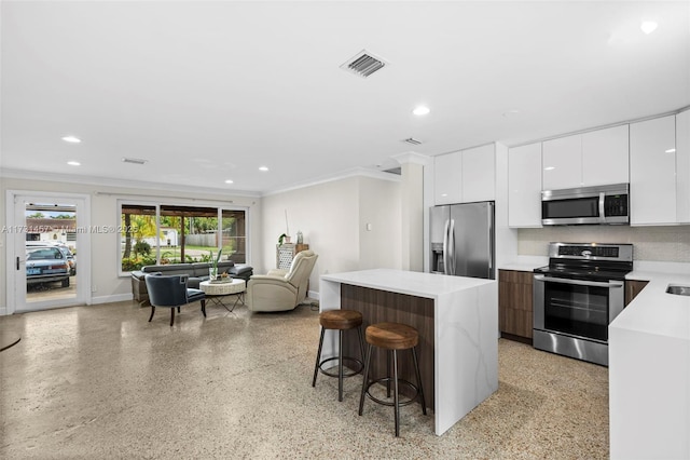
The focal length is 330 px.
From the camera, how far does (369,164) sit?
543cm

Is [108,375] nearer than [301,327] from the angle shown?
Yes

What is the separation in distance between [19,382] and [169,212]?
4867mm

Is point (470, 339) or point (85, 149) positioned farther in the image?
point (85, 149)

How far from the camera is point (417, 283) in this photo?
2.61 m

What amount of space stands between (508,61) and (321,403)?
2.86 meters

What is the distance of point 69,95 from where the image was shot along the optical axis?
2717 millimetres

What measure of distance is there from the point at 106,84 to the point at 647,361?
12.1 feet

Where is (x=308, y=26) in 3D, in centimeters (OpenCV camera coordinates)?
(-21, -116, 186)

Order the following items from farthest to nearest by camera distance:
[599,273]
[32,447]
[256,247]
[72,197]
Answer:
1. [256,247]
2. [72,197]
3. [599,273]
4. [32,447]

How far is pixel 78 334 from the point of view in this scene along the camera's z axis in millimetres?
4445

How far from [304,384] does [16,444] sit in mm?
1940

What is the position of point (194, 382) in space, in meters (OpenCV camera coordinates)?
(-1.37, 1.39, 2.97)

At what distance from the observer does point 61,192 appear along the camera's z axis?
6.03 meters

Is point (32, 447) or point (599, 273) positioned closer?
point (32, 447)

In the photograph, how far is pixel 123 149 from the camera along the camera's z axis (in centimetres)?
435

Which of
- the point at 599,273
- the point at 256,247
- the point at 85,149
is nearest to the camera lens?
the point at 599,273

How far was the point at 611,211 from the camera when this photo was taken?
136 inches

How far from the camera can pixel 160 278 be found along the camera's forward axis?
188 inches

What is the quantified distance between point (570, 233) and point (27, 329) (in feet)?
24.7

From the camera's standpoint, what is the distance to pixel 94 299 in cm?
636

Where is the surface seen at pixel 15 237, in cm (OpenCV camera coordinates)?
(-572, 12, 567)

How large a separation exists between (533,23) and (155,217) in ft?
24.8
